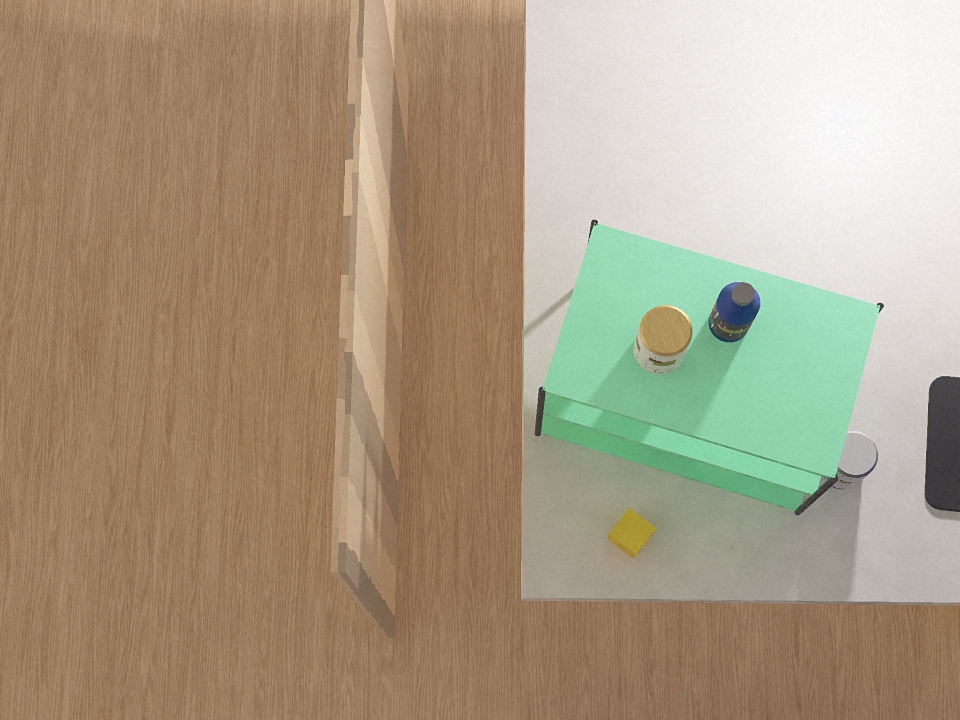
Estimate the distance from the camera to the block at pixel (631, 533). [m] 2.54 meters.
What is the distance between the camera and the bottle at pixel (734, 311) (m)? 2.25 meters.
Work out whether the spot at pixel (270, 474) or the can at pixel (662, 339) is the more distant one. The spot at pixel (270, 474).
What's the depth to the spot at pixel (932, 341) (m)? 2.67 meters.
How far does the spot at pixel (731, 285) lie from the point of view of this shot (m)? 2.26 meters.
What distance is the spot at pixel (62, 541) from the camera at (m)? 3.24 meters.
